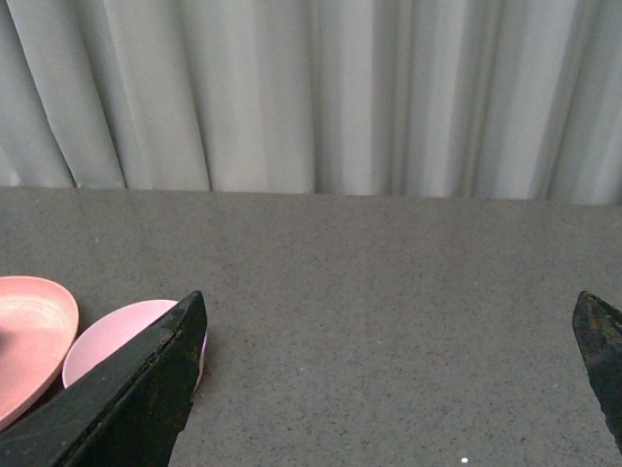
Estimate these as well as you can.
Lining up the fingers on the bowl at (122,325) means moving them 9 in to the left and 10 in down.
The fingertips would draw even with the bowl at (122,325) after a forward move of 9 in.
